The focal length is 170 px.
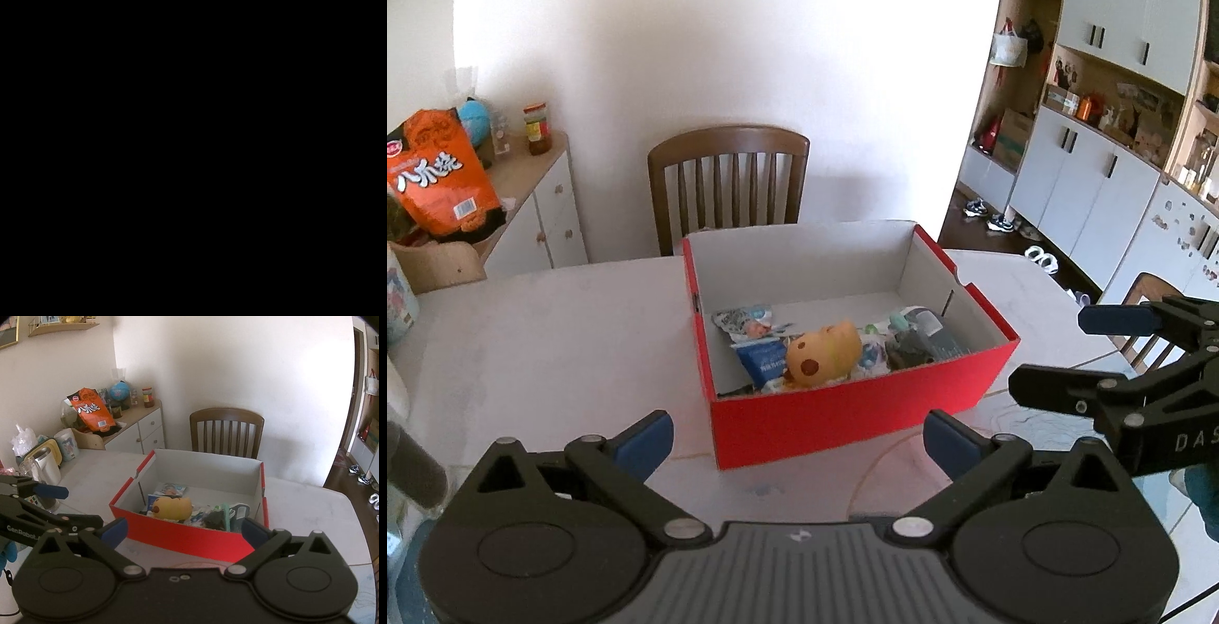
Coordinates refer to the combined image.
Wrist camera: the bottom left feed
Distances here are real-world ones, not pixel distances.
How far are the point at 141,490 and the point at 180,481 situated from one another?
123 mm

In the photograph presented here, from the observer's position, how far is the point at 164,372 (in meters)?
1.006

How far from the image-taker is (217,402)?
103.0cm

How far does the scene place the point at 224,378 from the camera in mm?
920

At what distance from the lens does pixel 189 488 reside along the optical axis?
487mm

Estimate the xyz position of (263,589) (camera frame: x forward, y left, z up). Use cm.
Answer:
(4.4, -2.5, -3.5)

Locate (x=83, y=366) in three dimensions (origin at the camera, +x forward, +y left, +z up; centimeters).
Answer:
(78.4, 62.4, 68.0)

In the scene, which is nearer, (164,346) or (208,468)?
(208,468)

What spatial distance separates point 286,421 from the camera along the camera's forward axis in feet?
3.089

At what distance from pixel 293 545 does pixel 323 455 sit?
50.65 inches

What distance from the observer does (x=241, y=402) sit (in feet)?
3.212

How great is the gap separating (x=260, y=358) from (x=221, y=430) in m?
0.531

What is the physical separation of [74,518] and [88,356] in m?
1.146

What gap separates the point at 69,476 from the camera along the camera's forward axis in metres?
0.576

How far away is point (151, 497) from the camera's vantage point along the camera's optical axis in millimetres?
386

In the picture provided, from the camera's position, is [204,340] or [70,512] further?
[204,340]

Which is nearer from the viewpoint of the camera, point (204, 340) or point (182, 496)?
point (182, 496)
